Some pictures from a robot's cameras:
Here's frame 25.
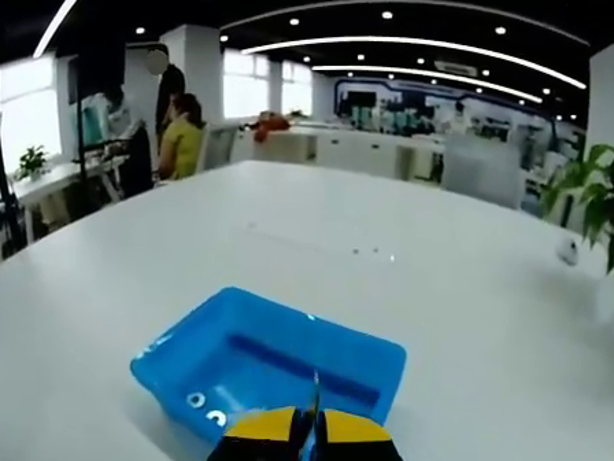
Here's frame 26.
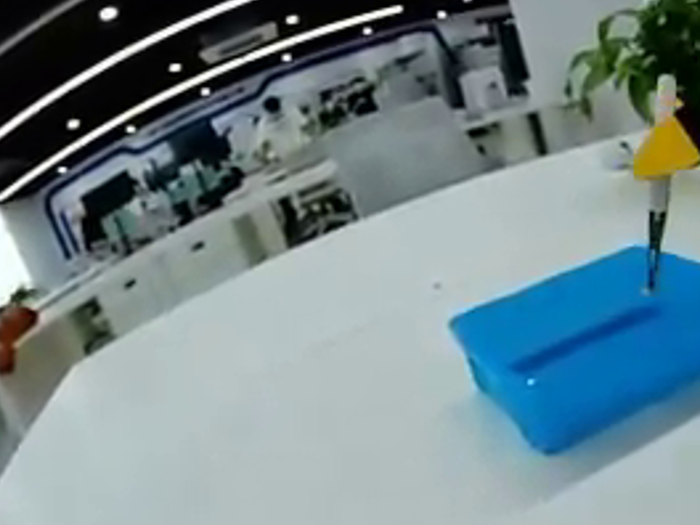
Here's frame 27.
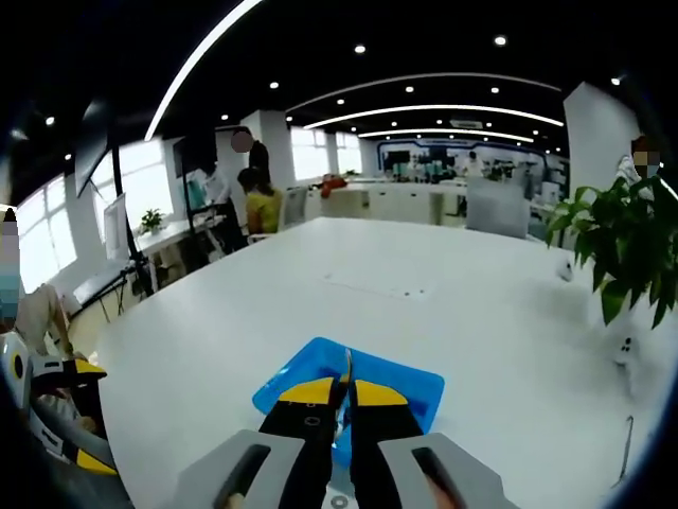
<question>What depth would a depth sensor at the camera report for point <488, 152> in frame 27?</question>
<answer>About 396.6cm.</answer>
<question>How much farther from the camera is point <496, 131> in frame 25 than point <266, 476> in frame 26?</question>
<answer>387.0cm.</answer>
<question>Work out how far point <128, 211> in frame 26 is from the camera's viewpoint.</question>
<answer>About 519.2cm.</answer>
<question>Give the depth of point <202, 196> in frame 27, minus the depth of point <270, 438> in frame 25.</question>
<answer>130.9cm.</answer>
